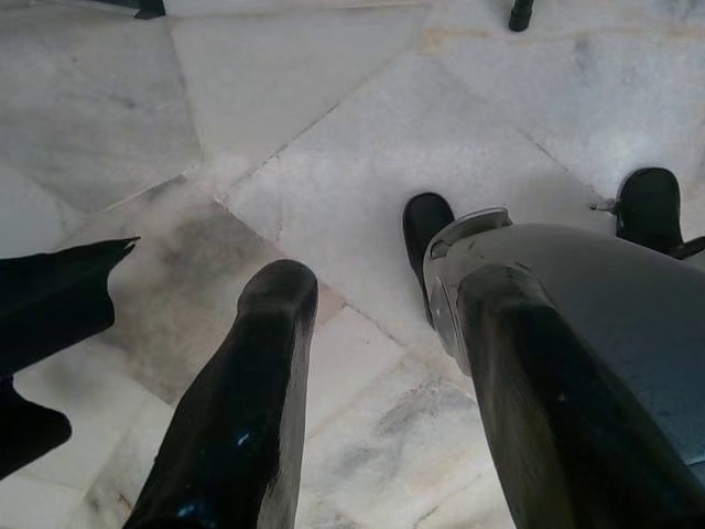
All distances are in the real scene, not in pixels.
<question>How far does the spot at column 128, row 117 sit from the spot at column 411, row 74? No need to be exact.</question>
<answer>37 centimetres</answer>
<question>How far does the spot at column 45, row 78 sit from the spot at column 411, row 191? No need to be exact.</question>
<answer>50 centimetres</answer>
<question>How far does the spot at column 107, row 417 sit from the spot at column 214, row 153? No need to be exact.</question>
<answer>44 centimetres</answer>
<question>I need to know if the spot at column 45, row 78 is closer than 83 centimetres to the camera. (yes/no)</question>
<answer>Yes</answer>
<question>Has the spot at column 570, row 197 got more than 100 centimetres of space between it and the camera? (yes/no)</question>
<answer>No</answer>
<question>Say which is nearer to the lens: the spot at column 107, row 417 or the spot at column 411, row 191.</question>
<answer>The spot at column 411, row 191</answer>
